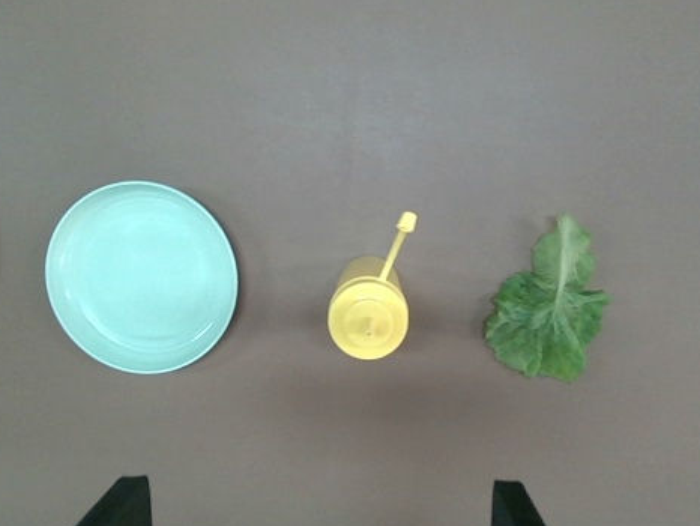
Question: What's the range from the camera to point 655,188? Measure in millimetres.
Answer: 579 millimeters

Question: What's the spatial distance between point 398,107 and point 292,499? Measure in millimetres.
Answer: 440 millimeters

Question: Tell me how far into the scene point 482,23 sits, measured from the camera. Measure in millimetres.
Answer: 570 millimeters

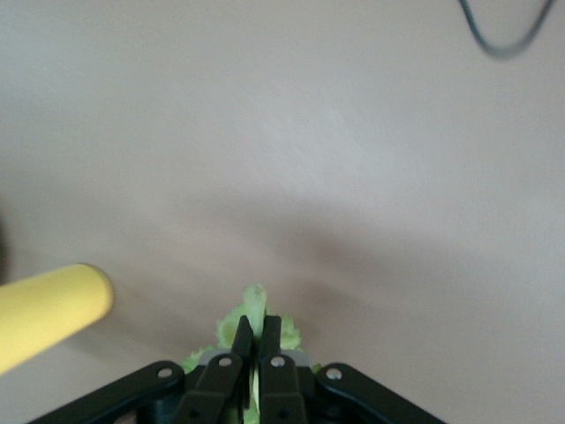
Question: What's the range from the camera to point 244,90? Measure in millimetres.
Answer: 319 millimeters

Question: What's the spatial distance between point 345,27 and point 255,409? Measure in millimetres.
Answer: 303 millimeters

Question: Tell me how far into the scene point 255,409 sits, measured from the camera. Measure in millimetres.
Answer: 159 millimeters

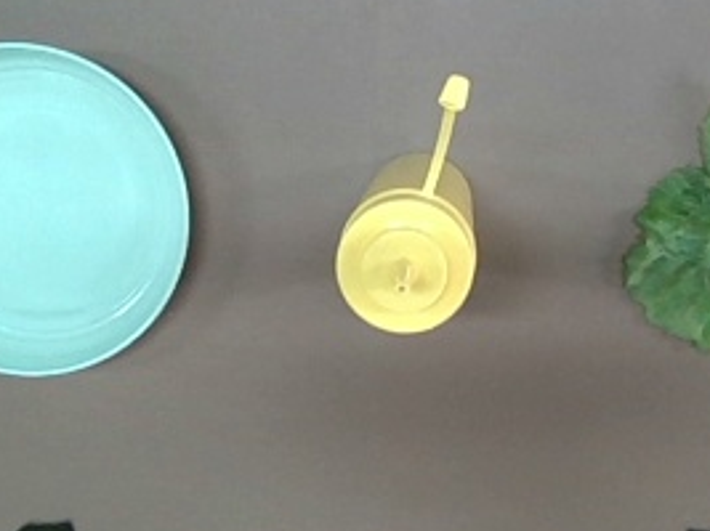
Question: What's the range from the camera to point 222,296? Measure in millimetres.
Answer: 645 millimeters

Question: What's the spatial distance between point 81,208 and point 222,296? Measure in millimetres.
Answer: 99 millimeters

Question: Tell me how far into the scene point 596,489 sits, measured from the camera. Measure in millimetres.
Answer: 644 millimeters

